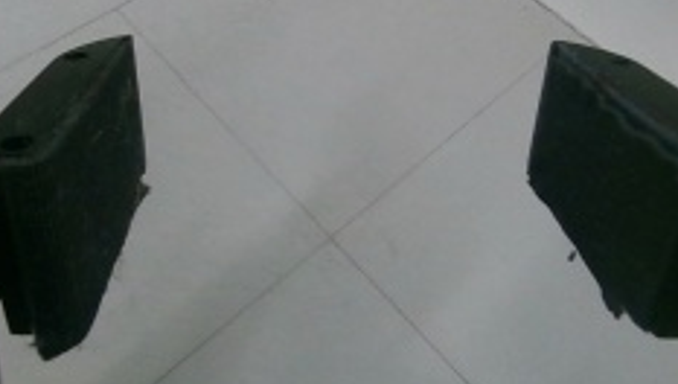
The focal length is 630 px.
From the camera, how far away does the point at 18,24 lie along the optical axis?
16.9cm

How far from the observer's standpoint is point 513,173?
0.17 m

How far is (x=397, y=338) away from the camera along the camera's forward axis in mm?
146

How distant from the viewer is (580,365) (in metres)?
0.15

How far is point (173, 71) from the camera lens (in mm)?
169

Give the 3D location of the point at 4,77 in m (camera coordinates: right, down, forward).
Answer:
(-0.089, -0.031, 0.160)

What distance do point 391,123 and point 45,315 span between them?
0.365 feet

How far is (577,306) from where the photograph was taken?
155mm

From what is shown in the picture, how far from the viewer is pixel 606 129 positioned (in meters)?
0.09

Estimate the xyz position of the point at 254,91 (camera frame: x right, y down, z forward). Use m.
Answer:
(-0.023, -0.027, 0.170)

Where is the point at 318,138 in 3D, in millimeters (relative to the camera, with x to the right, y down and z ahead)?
(-6, -14, 166)

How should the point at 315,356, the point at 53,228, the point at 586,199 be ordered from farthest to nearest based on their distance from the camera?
the point at 315,356 > the point at 586,199 > the point at 53,228

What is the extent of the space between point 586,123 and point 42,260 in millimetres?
77

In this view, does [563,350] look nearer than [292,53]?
Yes

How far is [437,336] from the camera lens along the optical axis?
0.15 metres

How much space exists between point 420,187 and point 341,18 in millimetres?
58

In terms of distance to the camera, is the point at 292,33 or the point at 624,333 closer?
the point at 624,333

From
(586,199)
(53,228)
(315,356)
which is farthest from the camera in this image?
(315,356)

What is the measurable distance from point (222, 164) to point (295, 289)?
0.04m

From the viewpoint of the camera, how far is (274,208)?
0.510 ft

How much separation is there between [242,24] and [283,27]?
0.039ft

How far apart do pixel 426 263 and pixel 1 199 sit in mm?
104

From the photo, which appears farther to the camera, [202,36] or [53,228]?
[202,36]
